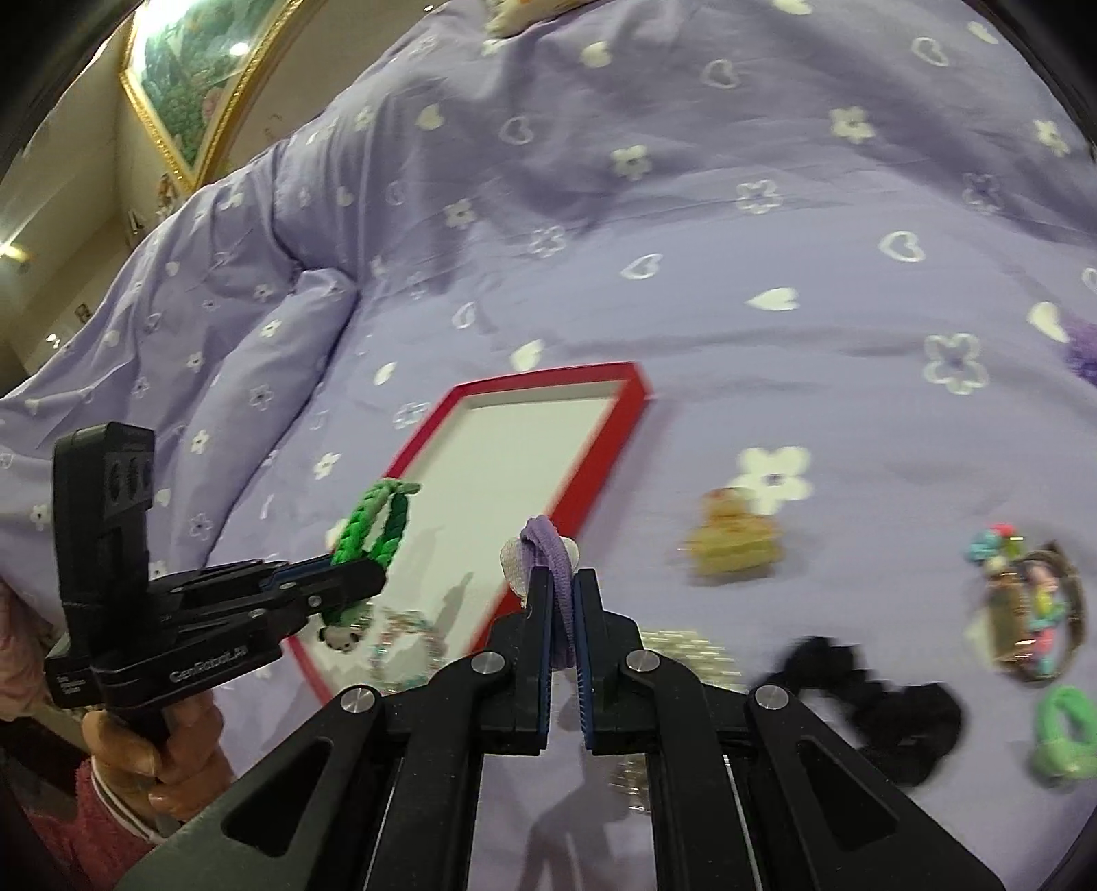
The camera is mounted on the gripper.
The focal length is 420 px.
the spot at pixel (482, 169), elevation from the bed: 0.148 metres
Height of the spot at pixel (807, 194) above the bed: 0.027 metres
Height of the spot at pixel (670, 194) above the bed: 0.043 metres
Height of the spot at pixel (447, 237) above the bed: 0.089 metres
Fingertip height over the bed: 0.080 metres
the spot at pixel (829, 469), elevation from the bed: 0.000 metres
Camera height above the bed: 0.189 metres
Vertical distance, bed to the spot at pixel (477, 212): 0.100 metres
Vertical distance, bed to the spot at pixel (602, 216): 0.040 metres
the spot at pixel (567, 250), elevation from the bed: 0.022 metres
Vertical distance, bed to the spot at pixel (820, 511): 0.000 metres
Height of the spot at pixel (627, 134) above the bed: 0.115 metres
